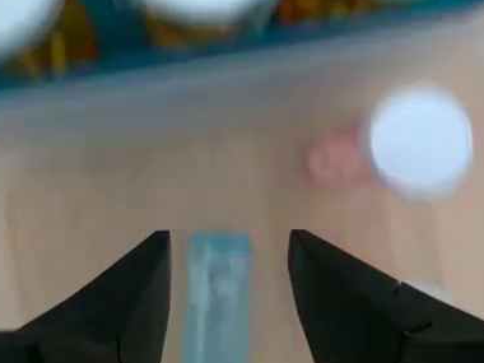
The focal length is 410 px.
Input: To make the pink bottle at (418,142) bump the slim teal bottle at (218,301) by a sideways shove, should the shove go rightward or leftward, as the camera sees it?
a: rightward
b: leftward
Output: b
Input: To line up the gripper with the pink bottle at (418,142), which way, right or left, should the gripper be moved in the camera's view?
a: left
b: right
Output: b
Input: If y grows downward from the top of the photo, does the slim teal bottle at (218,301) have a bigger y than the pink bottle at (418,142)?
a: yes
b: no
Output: a
